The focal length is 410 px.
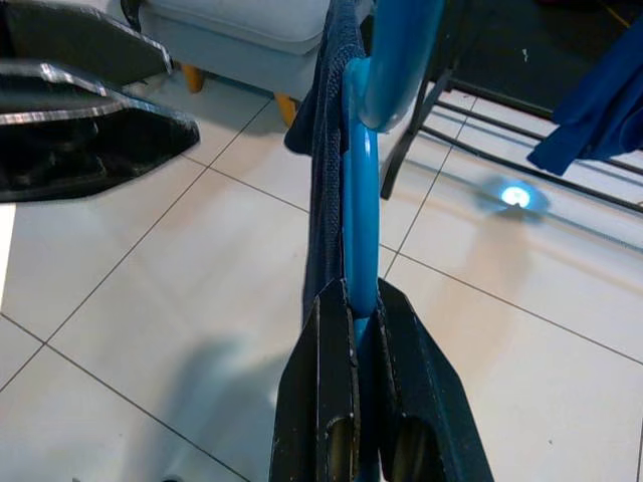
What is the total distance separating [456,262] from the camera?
884 mm

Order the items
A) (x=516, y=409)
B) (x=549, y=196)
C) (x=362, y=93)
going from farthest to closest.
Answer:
1. (x=549, y=196)
2. (x=516, y=409)
3. (x=362, y=93)

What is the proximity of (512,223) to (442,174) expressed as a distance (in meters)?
0.203

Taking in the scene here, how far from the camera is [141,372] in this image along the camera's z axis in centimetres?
79.8

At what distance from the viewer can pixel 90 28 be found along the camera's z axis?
15.0 centimetres

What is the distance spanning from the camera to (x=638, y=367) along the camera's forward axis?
76.1cm

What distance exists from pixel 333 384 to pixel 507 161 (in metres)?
1.074

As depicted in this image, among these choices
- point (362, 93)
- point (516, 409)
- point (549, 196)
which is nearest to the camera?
point (362, 93)

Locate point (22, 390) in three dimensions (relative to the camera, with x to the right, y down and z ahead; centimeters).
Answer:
(-57.9, 30.6, 77.3)

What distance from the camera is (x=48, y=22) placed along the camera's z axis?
140mm

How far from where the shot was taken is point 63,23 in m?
0.144

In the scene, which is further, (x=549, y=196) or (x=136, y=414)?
(x=549, y=196)

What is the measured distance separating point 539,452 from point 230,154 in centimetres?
93.8

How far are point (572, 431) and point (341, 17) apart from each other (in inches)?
33.13

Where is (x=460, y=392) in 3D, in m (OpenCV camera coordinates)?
(0.023, 0.027, 0.067)

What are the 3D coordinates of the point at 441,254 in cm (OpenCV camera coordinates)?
(26.2, 5.0, 89.5)

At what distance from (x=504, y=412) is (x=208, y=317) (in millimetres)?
603

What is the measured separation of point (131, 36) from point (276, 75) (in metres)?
0.825

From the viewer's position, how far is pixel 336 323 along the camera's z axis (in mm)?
75

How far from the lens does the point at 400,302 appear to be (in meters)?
0.082

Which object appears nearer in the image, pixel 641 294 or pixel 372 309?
pixel 372 309

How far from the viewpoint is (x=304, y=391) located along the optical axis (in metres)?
0.067
